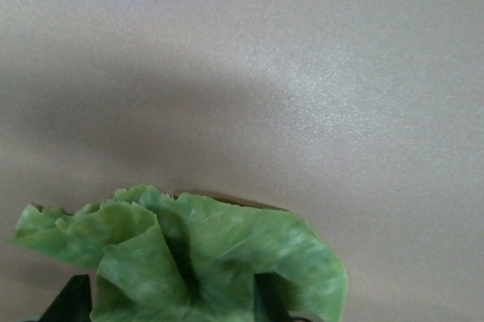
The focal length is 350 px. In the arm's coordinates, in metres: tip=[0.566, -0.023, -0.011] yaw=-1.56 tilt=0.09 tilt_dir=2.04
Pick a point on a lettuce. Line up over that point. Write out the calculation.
Lettuce: at (176, 262)
Spot straight below the gripper: (172, 285)
Offset right in the picture ~ 0.005 m
Offset up in the picture ~ 0.020 m
Picture right, in the arm's axes = (cos(yaw), sin(yaw)) = (cos(-1.56), sin(-1.56)) = (0.011, -1.000)
Picture up, in the arm's axes = (-sin(yaw), cos(yaw)) = (1.000, 0.011)
Move = offset right * picture right + offset up * picture up = 0.005 * (0.011, -1.000) + 0.020 * (1.000, 0.011) = (0.020, -0.005) m
New position = tip + move = (0.566, -0.023) + (0.020, -0.005) = (0.586, -0.028) m
Distance to move = sqrt(0.020**2 + (-0.005)**2) = 0.021 m
Lined up already (within 0.02 m)? 0.021 >= 0.02, so no
